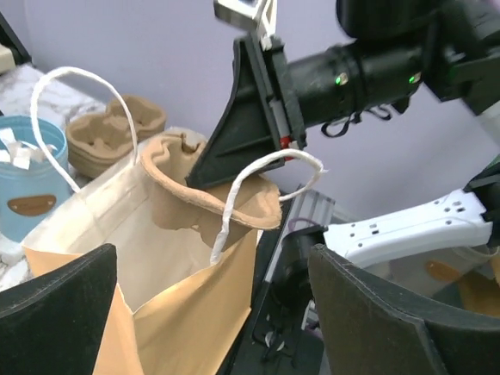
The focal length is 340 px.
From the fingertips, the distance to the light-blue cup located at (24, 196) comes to 384mm.
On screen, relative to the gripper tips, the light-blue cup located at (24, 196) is higher.
